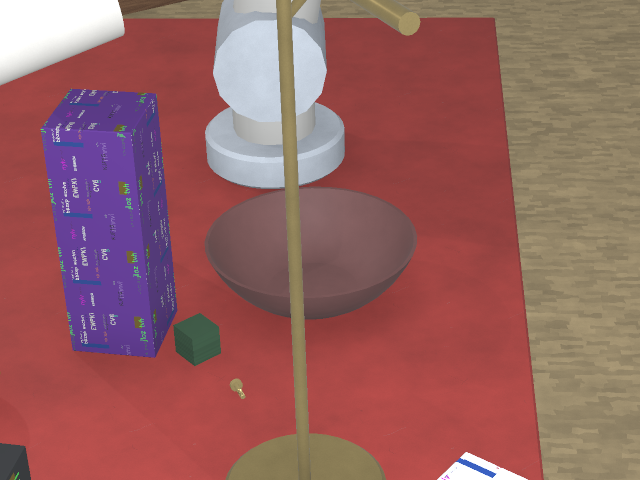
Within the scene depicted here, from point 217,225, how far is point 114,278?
0.14m

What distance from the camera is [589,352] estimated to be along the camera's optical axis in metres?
2.29

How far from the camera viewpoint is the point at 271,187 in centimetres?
141.2

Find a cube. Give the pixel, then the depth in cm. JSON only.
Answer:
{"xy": [197, 339], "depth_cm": 116.5}

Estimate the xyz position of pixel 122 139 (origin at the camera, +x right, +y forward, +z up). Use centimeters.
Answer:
(-14.6, 108.3, 7.4)

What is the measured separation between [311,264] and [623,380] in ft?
3.49

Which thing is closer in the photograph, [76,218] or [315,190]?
[76,218]

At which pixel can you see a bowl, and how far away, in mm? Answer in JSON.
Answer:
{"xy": [331, 248], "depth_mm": 1303}

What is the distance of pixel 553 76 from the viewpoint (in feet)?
10.33

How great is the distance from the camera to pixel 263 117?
4.548 ft

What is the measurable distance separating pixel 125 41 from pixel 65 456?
75.9 centimetres

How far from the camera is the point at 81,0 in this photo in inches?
32.88

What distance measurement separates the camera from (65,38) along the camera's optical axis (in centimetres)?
84.3

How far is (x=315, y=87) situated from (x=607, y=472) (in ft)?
3.02

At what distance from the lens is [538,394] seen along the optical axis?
2204 mm

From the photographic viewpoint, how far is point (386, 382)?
1.15 metres

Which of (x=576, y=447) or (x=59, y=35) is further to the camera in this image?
(x=576, y=447)

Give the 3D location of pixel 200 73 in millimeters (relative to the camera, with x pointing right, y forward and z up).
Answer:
(-135, 1648, 188)
